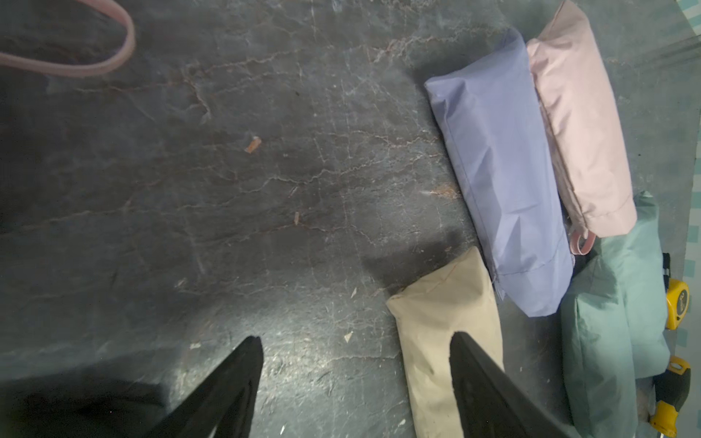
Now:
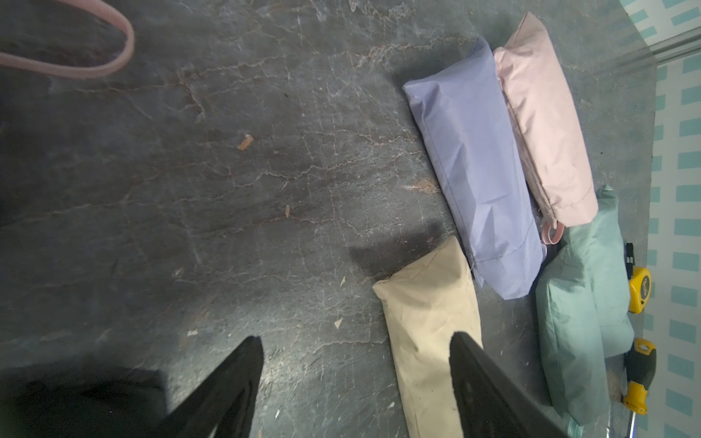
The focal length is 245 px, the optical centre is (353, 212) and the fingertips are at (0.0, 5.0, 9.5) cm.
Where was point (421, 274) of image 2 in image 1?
[438, 287]
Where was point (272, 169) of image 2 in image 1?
[281, 174]
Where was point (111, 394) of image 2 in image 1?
[109, 411]
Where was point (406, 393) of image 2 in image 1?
[418, 413]
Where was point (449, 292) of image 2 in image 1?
[470, 310]
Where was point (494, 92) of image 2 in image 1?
[526, 90]
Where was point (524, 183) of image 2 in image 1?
[555, 190]
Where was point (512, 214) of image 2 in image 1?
[541, 225]
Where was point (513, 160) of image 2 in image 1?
[545, 166]
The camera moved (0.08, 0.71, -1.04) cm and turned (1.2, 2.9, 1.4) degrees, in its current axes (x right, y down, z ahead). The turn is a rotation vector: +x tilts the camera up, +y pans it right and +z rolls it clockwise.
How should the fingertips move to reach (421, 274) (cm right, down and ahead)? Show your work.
In image 1: (438, 287)
Lens distortion: small
Corrected for the turn = (438, 287) rotated by (-1.2, -2.9, -1.4) degrees = (427, 289)
Parallax in y = 289 - 274 = 15 px
Pixels from centre = 289 - 212 = 77 px
Depth = (focal length * move down - pixels from centre * move ahead) / parallax = (245 * 0.71 - 77 * (-1.04)) / 15 = (173.95 - (-80.08)) / 15 = 254.03 / 15 = 16.9 cm
Right of the camera ≈ 4.6 cm
Down from the camera ≈ 4.0 cm
Offset = (right, down, depth) - fingertips = (4.6, 4.0, 16.9) - (0.0, 5.0, 9.5) = (4.6, -1.0, 7.4) cm
Between the fingers? no
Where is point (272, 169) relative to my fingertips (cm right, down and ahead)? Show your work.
In image 1: (281, 174)
Lens distortion: small, but non-square pixels can throw off triangulation
Depth by eye ≈ 13.3 cm
Right of the camera = (x - centre x) * depth / focal length = (272 - 353) * 13.3 / 245 = -4.4 cm
Down from the camera = (y - centre y) * depth / focal length = (169 - 212) * 13.3 / 245 = -2.3 cm
Offset = (right, down, depth) - fingertips = (-4.4, -2.3, 13.3) - (0.0, 5.0, 9.5) = (-4.4, -7.3, 3.8) cm
Between the fingers? no
